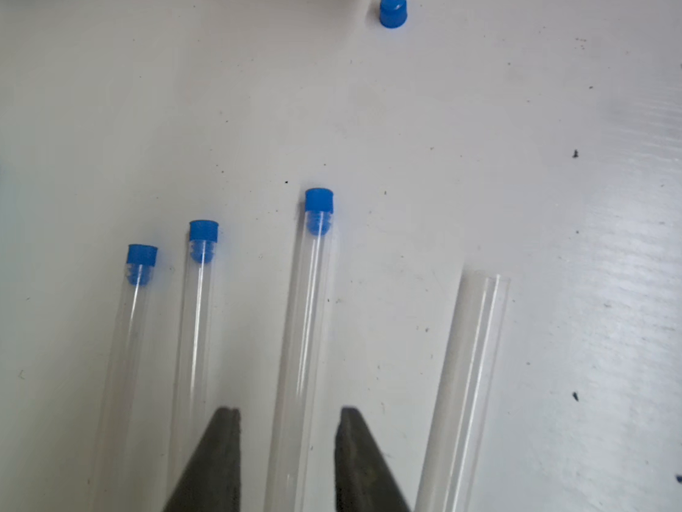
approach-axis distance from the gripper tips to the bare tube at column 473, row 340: 75 mm.
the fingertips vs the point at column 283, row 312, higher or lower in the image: Lower.
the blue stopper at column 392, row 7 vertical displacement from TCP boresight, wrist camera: Up by 74 mm.
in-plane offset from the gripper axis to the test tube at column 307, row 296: Right by 10 mm, then down by 48 mm.
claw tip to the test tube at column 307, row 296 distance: 114 mm.
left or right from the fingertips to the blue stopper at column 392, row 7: Right.
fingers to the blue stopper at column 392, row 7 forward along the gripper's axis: 190 mm.
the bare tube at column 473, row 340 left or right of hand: Right.
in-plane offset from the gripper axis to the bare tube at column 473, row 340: Right by 84 mm, then down by 49 mm.
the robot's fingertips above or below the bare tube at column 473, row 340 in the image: Below.
